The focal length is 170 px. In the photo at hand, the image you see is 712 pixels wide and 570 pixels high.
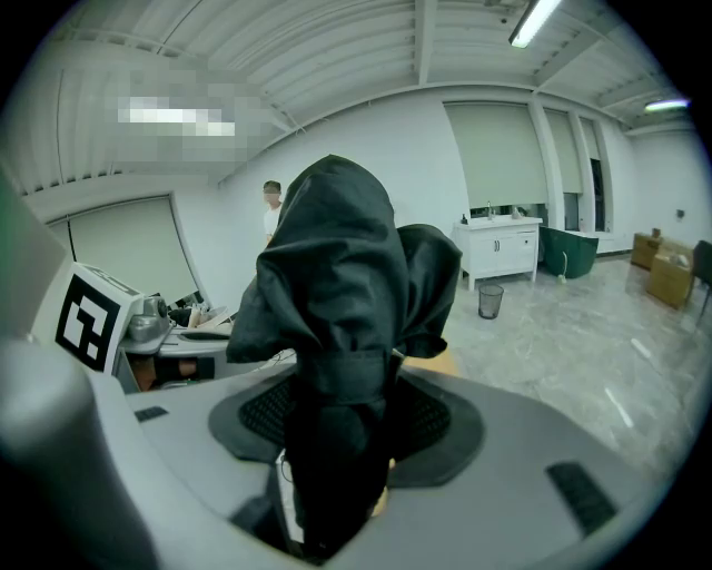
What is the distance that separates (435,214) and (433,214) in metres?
0.029

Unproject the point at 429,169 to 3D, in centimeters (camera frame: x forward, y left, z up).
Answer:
(173.1, -103.0, 147.0)

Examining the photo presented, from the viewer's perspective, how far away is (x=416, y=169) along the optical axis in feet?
5.814

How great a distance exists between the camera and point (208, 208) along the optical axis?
7.646 ft

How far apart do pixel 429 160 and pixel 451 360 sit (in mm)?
2260

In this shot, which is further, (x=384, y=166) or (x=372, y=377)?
(x=384, y=166)

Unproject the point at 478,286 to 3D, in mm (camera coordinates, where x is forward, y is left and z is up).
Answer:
(1750, -1602, 8)

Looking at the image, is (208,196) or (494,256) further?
(208,196)

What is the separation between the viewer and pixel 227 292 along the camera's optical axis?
2.703 m

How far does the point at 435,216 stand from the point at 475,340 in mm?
1566

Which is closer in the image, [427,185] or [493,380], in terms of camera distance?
[493,380]

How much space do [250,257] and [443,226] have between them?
10.574 feet

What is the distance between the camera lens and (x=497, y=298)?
45.27 inches

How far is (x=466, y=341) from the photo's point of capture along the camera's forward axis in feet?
3.667

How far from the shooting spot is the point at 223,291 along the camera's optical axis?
103.33 inches

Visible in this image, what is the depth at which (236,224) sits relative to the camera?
270.8 cm

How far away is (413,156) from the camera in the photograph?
1.717 m
